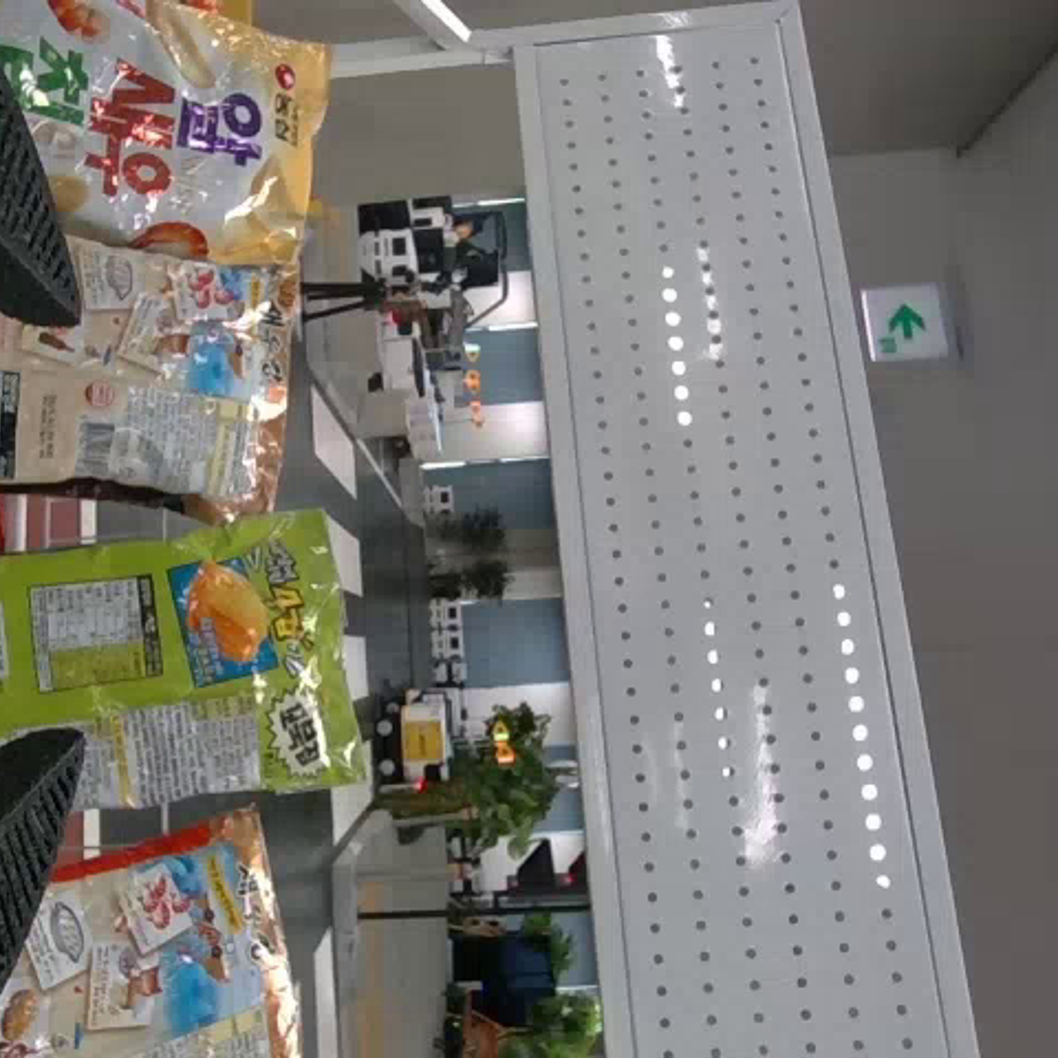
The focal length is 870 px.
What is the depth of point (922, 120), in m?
2.19
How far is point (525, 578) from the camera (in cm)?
802.5
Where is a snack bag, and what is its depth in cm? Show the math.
Position in the image: (186, 651)
Opposite edges: (123, 542), (155, 802)
Apparent size = sqrt((155 - 123)**2 + (802 - 542)**2) = 262 px
True size ~ 14.5 cm
Distance from the camera = focal length * true size / apparent size = 870 * 14.5 / 262 = 48.1 cm
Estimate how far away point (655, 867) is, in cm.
47.9
